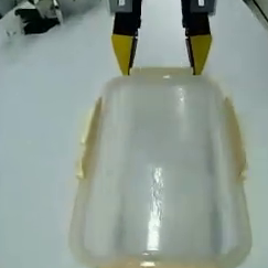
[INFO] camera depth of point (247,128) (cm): 30.1
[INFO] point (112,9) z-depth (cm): 19.4
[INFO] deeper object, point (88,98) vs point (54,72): point (54,72)
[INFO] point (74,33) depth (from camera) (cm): 60.3
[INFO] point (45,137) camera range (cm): 36.0
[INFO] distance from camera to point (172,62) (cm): 42.4
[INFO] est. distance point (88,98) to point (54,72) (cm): 15.2
